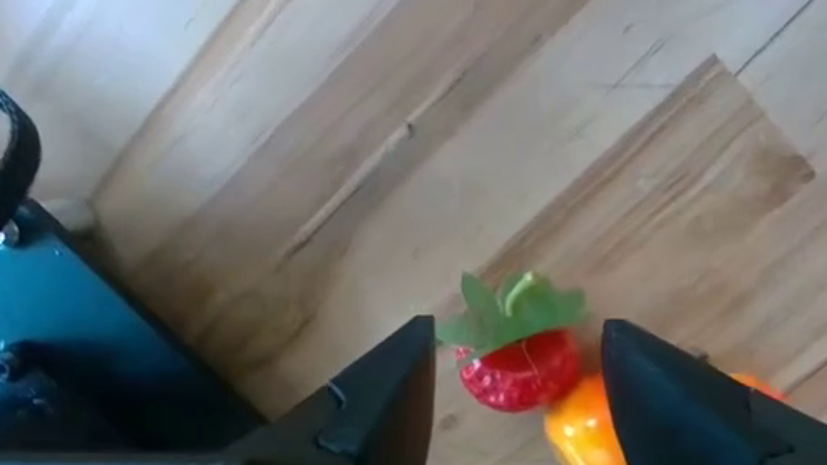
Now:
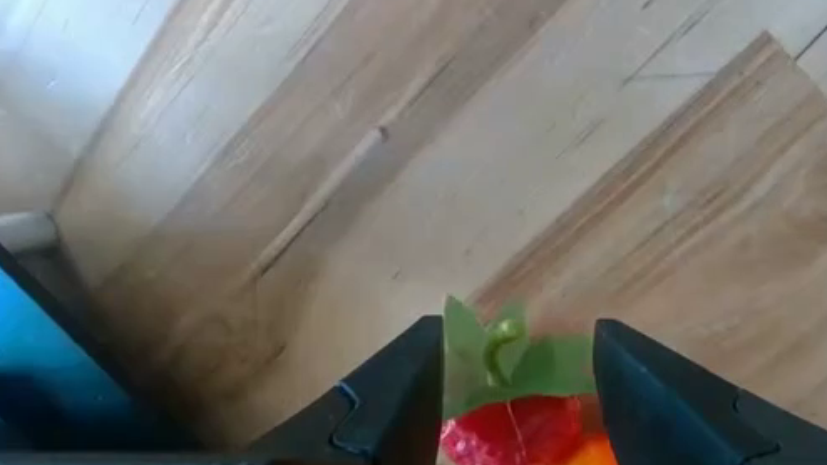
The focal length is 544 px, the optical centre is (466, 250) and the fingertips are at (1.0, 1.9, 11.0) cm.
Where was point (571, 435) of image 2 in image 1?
[570, 374]
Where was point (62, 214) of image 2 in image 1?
[102, 201]
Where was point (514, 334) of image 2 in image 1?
[535, 283]
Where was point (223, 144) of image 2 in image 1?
[266, 135]
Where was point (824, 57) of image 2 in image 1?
[757, 74]
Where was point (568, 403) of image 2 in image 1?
[569, 346]
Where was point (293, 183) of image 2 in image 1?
[328, 171]
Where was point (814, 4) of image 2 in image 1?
[748, 34]
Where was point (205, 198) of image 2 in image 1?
[246, 183]
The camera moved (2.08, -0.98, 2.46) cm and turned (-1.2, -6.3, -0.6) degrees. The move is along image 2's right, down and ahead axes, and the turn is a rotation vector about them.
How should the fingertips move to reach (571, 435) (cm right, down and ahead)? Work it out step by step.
Same point in image 1: (570, 374)
Lens distortion: small
Without the rotation = (570, 374) rotated by (1.2, 6.3, 0.6) degrees = (632, 367)
Parallax in y = 367 - 435 = -68 px
Pixels from centre = 367 - 250 = 117 px
Depth = (focal length * move down - pixels from centre * move ahead) / parallax = (544 * (-0.98) - 117 * 2.46) / (-68) = (-533.12 - 287.82) / (-68) = -820.94 / (-68) = 12.1 cm
Right of the camera = (x - centre x) * depth / focal length = (571 - 466) * 12.1 / 544 = 2.3 cm
Down from the camera = (y - centre y) * depth / focal length = (435 - 250) * 12.1 / 544 = 4.1 cm
Offset = (right, down, depth) - fingertips = (2.3, 4.1, 12.1) - (1.0, 1.9, 11.0) = (1.3, 2.2, 1.1) cm
If I closed now, would that point be between the fingertips? no
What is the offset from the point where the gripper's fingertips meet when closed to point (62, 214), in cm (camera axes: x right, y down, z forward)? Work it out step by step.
Same point in image 1: (102, 201)
Lens distortion: small
Without the rotation = (102, 201) rotated by (1.2, 6.3, 0.6) degrees = (183, 190)
Parallax in x = 183 - 62 = 121 px
Pixels from centre = 183 - 466 = -283 px
Depth = (focal length * move right - pixels from centre * move ahead) / parallax = (544 * 2.08 - (-283) * 2.46) / 121 = (1131.52 - (-696.18)) / 121 = 1827.7 / 121 = 15.1 cm
Right of the camera ~ -11.4 cm
Down from the camera ~ -1.0 cm
Offset = (right, down, depth) - fingertips = (-11.4, -1.0, 15.1) - (1.0, 1.9, 11.0) = (-12.4, -2.9, 4.1) cm
If I closed now, would that point be between the fingertips? no
